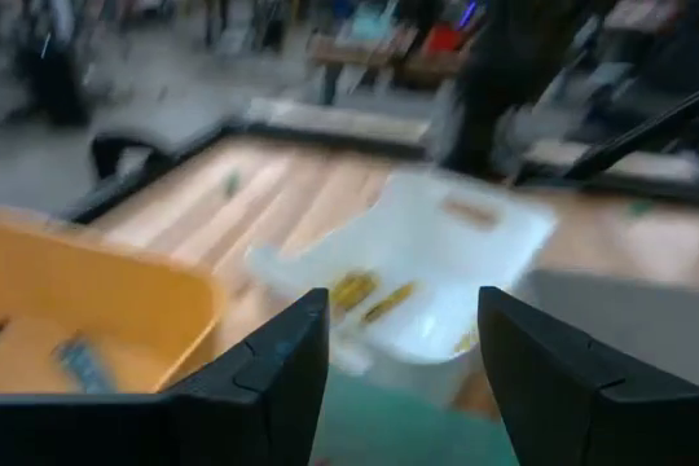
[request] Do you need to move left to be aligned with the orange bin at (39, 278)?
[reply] yes
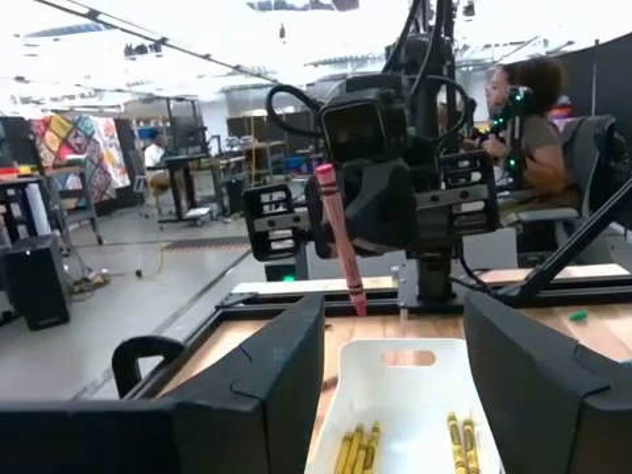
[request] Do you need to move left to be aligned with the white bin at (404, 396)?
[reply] no
